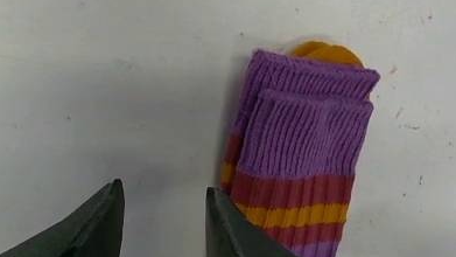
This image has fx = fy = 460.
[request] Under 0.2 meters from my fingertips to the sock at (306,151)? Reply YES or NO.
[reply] YES.
